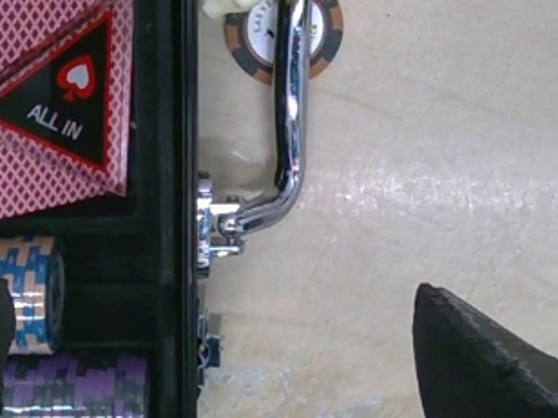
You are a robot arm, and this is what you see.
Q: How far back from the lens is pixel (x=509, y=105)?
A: Estimated at 283 millimeters.
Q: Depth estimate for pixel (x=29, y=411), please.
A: 256 millimeters or so.
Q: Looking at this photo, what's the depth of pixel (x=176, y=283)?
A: 251 millimeters, roughly.
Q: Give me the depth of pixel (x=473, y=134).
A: About 285 millimeters.
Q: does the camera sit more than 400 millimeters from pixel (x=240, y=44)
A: no
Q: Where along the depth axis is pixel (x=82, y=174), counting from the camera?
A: 256 millimeters or so.
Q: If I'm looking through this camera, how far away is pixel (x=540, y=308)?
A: Roughly 314 millimeters from the viewpoint.
